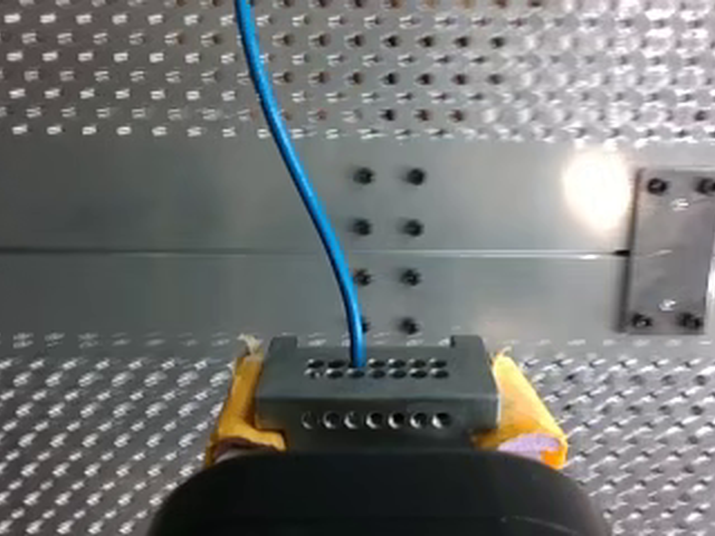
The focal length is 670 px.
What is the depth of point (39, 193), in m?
0.394
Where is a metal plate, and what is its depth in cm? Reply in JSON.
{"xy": [675, 253], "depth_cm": 40.0}
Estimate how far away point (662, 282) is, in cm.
40.4
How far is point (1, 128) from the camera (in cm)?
38.6
